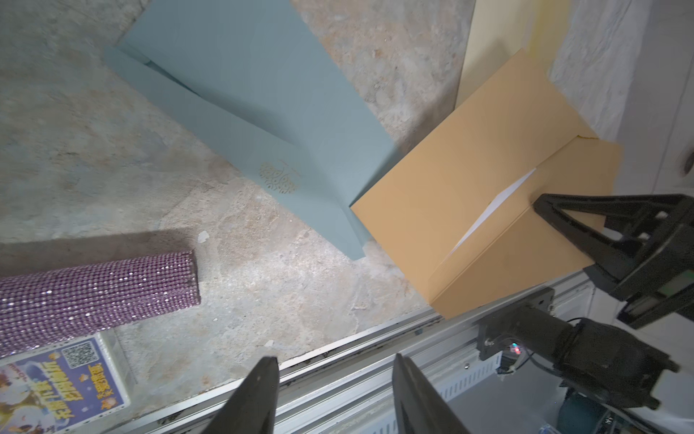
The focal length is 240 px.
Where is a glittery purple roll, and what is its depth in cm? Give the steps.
Location: (59, 305)
Endpoints: (90, 265), (101, 330)
Span in the image = √((101 − 90)² + (330 − 265)²) = 66 px
Physical span ≈ 3.6 cm
Distance = focal length × physical span ÷ span in the image = 240 × 3.6 ÷ 66 = 13.1 cm
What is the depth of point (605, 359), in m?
0.295
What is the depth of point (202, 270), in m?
0.184
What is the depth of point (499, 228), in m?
0.230
